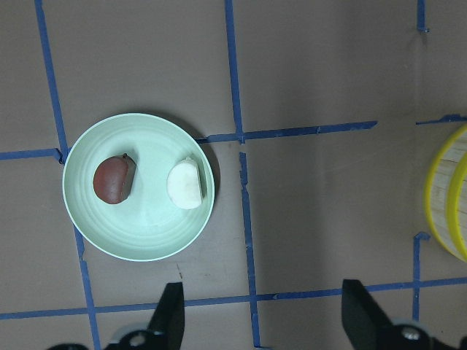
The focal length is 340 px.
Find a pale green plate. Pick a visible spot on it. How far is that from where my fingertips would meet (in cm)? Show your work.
Where the fingertips would meet: pixel (261, 297), depth ≈ 16.0 cm
Pale green plate: pixel (141, 229), depth ≈ 47.5 cm
Forward = object depth - fingertip depth = 47.5 - 16.0 = 31.5 cm
Right of the fingertips ≈ -14.4 cm
Down from the fingertips ≈ 1.7 cm
Total distance = √(forward² + right² + down²) = √(31.5² + (-14.4)² + 1.7²) = 34.7 cm
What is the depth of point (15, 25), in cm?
43.3
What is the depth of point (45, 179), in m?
0.468
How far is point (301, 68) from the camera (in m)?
0.443
